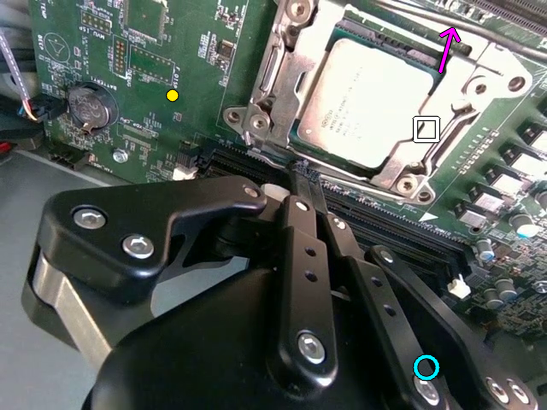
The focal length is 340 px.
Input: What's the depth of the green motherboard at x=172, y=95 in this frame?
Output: 15.2 cm
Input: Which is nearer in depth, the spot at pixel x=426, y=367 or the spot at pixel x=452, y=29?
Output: The spot at pixel x=426, y=367
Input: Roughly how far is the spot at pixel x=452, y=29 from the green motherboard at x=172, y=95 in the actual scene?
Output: 11.3 cm
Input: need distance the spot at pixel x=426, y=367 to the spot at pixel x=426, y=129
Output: 9.1 cm
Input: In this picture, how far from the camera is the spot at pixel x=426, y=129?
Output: 13.1 cm
